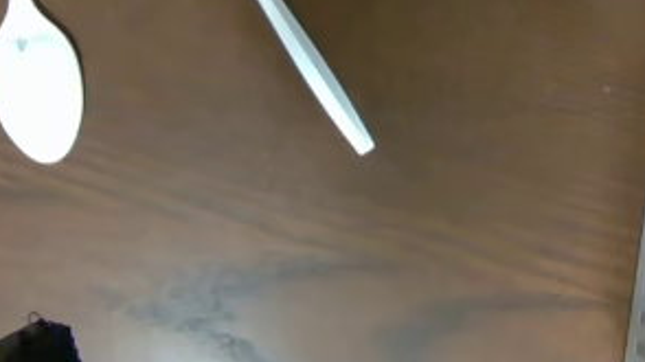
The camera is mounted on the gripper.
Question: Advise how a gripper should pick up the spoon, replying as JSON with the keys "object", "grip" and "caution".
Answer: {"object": "spoon", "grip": "close gently across the handle", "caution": "avoid squeezing hard or pressing down on the bowl"}

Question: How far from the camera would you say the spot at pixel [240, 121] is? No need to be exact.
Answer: About 319 mm

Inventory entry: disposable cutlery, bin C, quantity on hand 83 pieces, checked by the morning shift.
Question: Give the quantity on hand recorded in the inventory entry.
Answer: 83 pieces

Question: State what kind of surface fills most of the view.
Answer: Most of the view is a brown surface with a wood-grain pattern.

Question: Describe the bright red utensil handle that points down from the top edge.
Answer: The handle pointing down from the top edge is white, not red.

